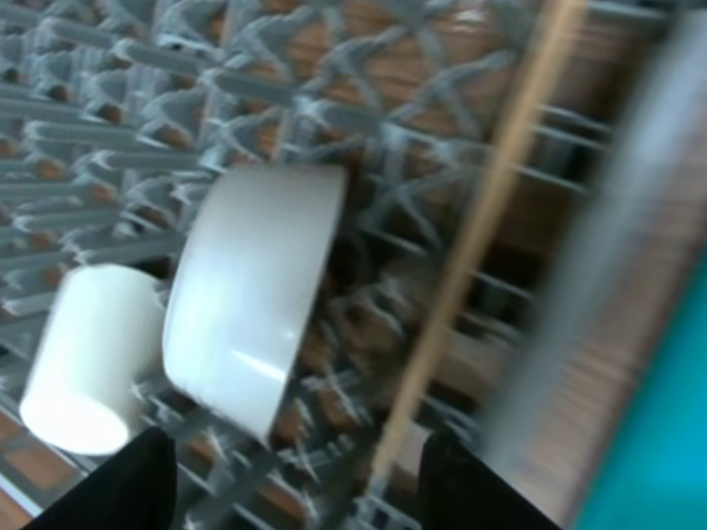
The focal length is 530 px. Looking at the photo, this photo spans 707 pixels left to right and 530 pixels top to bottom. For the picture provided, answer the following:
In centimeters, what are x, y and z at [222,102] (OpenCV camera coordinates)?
(-7.6, -9.4, 30.1)

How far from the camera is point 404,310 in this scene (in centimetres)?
28.2

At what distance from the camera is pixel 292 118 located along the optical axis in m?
0.290

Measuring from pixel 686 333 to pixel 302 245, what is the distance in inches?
6.81

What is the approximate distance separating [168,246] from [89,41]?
0.469 feet

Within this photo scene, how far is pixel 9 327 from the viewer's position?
39.1 centimetres

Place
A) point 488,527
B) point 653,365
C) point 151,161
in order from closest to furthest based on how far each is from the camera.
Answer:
1. point 488,527
2. point 653,365
3. point 151,161

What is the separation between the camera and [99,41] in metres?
0.318

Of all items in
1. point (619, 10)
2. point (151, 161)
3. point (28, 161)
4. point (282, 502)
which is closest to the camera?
point (619, 10)

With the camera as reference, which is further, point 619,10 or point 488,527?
point 619,10

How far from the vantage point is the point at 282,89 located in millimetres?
274

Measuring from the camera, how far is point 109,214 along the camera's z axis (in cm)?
34.1

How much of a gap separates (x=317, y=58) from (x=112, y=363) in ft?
0.632

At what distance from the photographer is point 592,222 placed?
0.163 m

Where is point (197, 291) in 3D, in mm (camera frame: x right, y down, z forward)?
(-62, 10, 206)

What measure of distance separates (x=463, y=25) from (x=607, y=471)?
0.720ft

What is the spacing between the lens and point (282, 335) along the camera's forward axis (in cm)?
18.5

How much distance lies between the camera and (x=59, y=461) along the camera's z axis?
330 mm

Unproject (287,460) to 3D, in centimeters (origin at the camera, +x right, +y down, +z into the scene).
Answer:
(-4.1, 11.9, 32.3)

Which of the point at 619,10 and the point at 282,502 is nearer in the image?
the point at 619,10

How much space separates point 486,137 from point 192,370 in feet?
0.549

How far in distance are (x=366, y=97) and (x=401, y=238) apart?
74 millimetres

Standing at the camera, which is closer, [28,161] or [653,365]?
[653,365]
